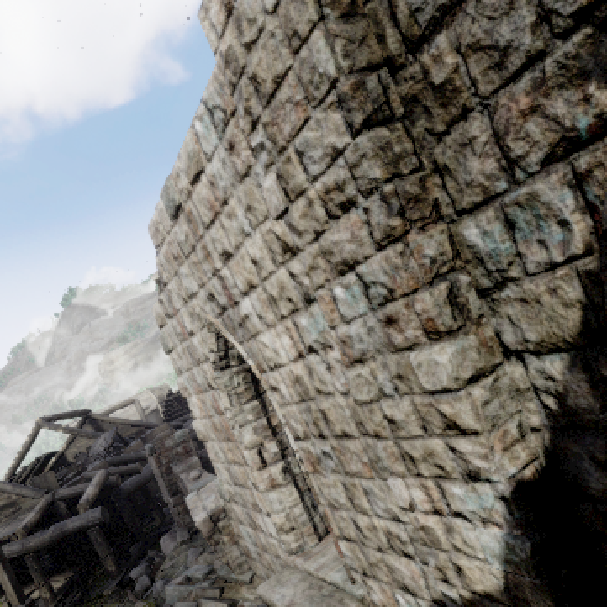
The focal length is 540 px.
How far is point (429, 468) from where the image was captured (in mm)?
3870

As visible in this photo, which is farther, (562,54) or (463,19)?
(463,19)

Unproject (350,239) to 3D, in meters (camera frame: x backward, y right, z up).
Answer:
(-3.82, 0.32, 0.41)

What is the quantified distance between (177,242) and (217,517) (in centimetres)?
641

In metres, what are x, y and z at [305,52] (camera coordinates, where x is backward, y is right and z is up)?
(-3.61, 0.01, 1.51)

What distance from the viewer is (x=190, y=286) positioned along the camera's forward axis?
810 cm

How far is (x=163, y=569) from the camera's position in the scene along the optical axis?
14.5 metres

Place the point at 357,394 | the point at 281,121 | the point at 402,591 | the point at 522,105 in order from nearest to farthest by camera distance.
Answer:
the point at 522,105 → the point at 281,121 → the point at 357,394 → the point at 402,591

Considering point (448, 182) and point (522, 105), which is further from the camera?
point (448, 182)

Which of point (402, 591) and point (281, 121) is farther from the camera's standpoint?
point (402, 591)

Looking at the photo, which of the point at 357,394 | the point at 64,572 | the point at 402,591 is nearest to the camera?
the point at 357,394

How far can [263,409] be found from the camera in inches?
342

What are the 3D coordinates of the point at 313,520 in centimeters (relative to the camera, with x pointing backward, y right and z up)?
(-863, 17, -369)

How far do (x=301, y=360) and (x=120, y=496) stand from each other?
16.2 meters

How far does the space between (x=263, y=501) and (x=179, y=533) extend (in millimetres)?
8047

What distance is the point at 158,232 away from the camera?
842 cm

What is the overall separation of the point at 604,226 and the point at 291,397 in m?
4.37

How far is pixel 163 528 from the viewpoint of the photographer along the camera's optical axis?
64.2 ft

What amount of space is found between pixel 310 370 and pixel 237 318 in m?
1.61

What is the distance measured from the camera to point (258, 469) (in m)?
8.48

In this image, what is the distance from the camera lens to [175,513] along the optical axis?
1590 centimetres

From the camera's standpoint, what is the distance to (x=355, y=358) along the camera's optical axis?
4.25m

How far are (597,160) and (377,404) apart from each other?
227 centimetres
